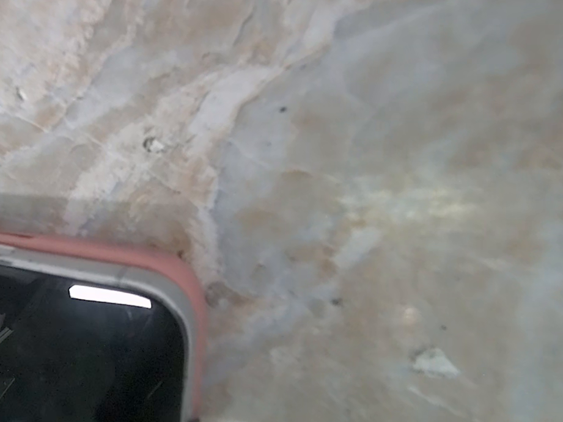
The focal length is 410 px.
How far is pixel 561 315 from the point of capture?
0.241 ft

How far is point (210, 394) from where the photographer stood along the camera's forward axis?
0.104m

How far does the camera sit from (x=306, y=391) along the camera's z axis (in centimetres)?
9.3

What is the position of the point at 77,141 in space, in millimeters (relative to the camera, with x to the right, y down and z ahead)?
(-45, -15, 84)

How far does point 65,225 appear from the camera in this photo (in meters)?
0.089

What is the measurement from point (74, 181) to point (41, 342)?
3.8 cm

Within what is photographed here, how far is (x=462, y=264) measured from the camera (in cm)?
7.6

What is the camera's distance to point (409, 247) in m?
0.078

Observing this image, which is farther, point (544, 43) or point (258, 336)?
point (258, 336)

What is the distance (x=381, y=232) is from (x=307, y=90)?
26 mm

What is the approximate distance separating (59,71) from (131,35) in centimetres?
1.8

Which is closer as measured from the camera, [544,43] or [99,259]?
[544,43]

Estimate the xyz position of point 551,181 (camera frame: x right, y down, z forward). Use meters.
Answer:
(0.033, -0.004, 0.069)

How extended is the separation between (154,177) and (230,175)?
1.7cm

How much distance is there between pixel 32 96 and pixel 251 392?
82 millimetres

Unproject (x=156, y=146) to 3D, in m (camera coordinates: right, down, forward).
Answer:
(-0.027, -0.013, 0.086)

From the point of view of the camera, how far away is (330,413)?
0.092m

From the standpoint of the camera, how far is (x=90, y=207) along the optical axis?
0.088m

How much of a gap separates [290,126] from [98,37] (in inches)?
1.72

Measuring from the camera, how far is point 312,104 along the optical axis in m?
0.077
